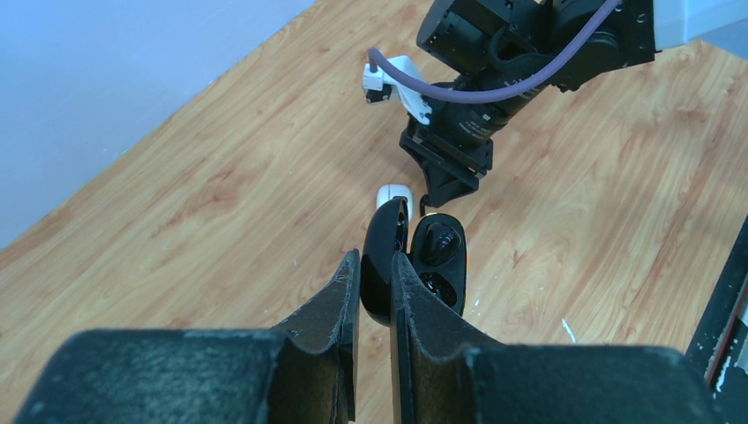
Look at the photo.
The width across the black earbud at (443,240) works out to 1.4cm.
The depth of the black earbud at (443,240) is 15.6cm.
